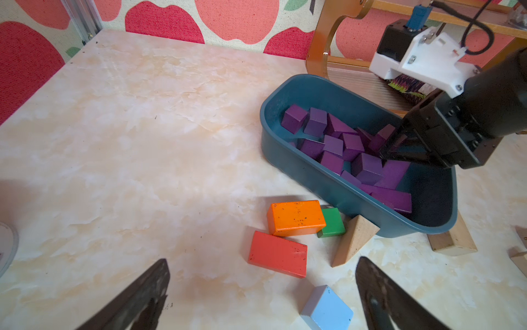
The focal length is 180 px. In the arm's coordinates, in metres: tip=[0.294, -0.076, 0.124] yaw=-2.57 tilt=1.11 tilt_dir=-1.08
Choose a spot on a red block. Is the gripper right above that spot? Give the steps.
Red block: pixel (279, 255)
Where the gripper would land: (242, 286)
Offset right in the picture: about 0.035 m
Offset up in the picture: about 0.024 m
Picture right, in the arm's axes = (cos(yaw), sin(yaw)) = (cos(-2.57), sin(-2.57)) = (-0.841, -0.541)
Picture up, in the arm's axes = (-sin(yaw), cos(yaw)) = (0.541, -0.841)
Move = offset right * picture right + offset up * picture up = 0.035 * (-0.841, -0.541) + 0.024 * (0.541, -0.841) = (-0.016, -0.039) m
New position = tip + move = (0.294, -0.076) + (-0.016, -0.039) = (0.278, -0.115) m
Length of the move = sqrt((-0.016)^2 + (-0.039)^2) = 0.042 m
Lined up (within 0.02 m)? 0.042 >= 0.02, so no
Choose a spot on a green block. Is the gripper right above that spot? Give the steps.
Green block: pixel (333, 229)
Where the gripper would land: (242, 286)
Offset right in the picture: about 0.102 m
Offset up in the picture: about 0.051 m
Picture right, in the arm's axes = (cos(yaw), sin(yaw)) = (cos(-2.57), sin(-2.57)) = (-0.841, -0.541)
Picture up, in the arm's axes = (-sin(yaw), cos(yaw)) = (0.541, -0.841)
Move = offset right * picture right + offset up * picture up = 0.102 * (-0.841, -0.541) + 0.051 * (0.541, -0.841) = (-0.058, -0.098) m
New position = tip + move = (0.294, -0.076) + (-0.058, -0.098) = (0.236, -0.174) m
Length of the move = sqrt((-0.058)^2 + (-0.098)^2) = 0.114 m
Lined up (within 0.02 m)? 0.114 >= 0.02, so no
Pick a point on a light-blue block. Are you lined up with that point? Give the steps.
Light-blue block: pixel (326, 314)
Where the gripper would land: (242, 286)
Offset right in the picture: about 0.071 m
Offset up in the picture: about -0.022 m
Picture right, in the arm's axes = (cos(yaw), sin(yaw)) = (cos(-2.57), sin(-2.57)) = (-0.841, -0.541)
Picture up, in the arm's axes = (-sin(yaw), cos(yaw)) = (0.541, -0.841)
Move = offset right * picture right + offset up * picture up = 0.071 * (-0.841, -0.541) + (-0.022) * (0.541, -0.841) = (-0.072, -0.020) m
New position = tip + move = (0.294, -0.076) + (-0.072, -0.020) = (0.222, -0.096) m
Length of the move = sqrt((-0.072)^2 + (-0.020)^2) = 0.075 m
Lined up (within 0.02 m)? 0.075 >= 0.02, so no
